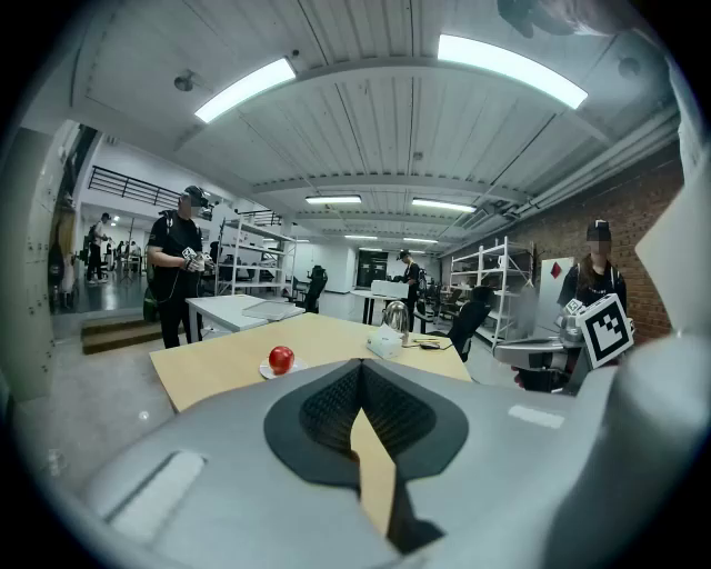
Of the surface at <264, 206> and the apple at <282, 358>, which sits deeper in the scene? Reply in plain English. That's the surface at <264, 206>.
camera distance: the surface at <242, 367> less than the surface at <459, 190>? Yes
depth check: the surface at <342, 137> vs the surface at <431, 238>, which is farther
Reply in plain English. The surface at <431, 238> lies farther out.
How far back from the lens is the surface at <458, 232>? Reply in plain English. 456 cm from the camera.
How much distance separates the camera from the surface at <282, 232>? Reply in plain English. Somewhere near 454 cm.
distance the apple at <282, 358> and the surface at <458, 232>
Reply in plain English. That's roughly 551 cm.
